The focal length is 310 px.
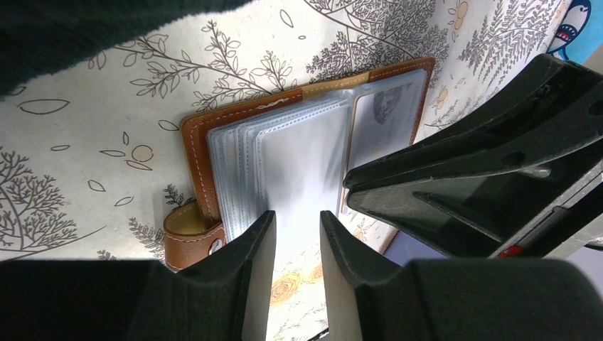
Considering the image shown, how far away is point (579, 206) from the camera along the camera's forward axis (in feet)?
0.450

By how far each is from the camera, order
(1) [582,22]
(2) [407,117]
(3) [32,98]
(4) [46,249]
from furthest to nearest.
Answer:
(1) [582,22]
(2) [407,117]
(4) [46,249]
(3) [32,98]

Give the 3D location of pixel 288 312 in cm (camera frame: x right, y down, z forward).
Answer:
(-1.3, 11.8, 26.0)

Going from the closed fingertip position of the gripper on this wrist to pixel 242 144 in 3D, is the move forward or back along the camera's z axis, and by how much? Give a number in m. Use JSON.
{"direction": "back", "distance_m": 0.025}

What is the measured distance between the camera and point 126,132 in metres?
0.106

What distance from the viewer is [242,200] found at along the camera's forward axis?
0.460 ft

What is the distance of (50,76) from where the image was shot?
8.6cm

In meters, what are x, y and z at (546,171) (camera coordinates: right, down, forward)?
(0.104, -0.001, 0.129)

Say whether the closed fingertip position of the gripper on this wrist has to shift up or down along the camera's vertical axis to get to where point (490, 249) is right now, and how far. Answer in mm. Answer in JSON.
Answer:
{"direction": "down", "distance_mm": 20}

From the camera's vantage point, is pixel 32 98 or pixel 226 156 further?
pixel 226 156

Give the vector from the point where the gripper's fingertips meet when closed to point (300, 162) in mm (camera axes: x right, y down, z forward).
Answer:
(1, -24, 1)

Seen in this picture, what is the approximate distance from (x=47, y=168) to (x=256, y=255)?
73mm

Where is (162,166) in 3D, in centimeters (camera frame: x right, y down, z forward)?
(-5.6, -0.3, 12.1)

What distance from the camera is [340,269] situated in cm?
7.6

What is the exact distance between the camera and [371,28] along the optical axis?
15.1 cm

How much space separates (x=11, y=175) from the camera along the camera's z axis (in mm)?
92

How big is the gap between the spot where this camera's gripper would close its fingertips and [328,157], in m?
0.034

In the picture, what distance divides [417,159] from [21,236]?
171mm

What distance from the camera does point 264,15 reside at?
0.115 metres

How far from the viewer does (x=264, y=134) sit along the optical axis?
125 mm

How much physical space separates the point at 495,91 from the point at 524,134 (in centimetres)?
18.7

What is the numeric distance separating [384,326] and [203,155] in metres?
0.098

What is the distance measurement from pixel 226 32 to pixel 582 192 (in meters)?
0.159

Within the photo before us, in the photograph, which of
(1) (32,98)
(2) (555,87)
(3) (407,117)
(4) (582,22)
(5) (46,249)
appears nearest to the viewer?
(1) (32,98)

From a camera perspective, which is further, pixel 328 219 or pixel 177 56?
pixel 328 219

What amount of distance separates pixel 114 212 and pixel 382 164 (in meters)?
0.129

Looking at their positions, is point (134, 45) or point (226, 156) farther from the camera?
point (226, 156)
